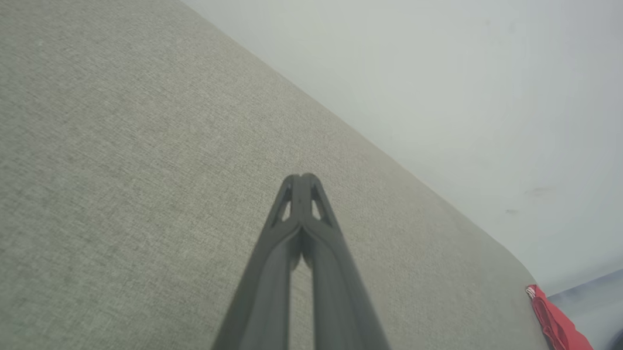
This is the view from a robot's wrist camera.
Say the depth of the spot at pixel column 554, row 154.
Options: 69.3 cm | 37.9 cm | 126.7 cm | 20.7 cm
69.3 cm
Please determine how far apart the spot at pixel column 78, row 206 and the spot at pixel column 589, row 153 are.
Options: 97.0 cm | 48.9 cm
97.0 cm
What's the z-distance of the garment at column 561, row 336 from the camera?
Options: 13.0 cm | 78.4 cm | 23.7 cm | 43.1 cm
43.1 cm
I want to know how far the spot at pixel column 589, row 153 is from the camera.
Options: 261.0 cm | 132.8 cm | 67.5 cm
67.5 cm
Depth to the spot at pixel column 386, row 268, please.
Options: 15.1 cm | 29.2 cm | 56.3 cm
29.2 cm
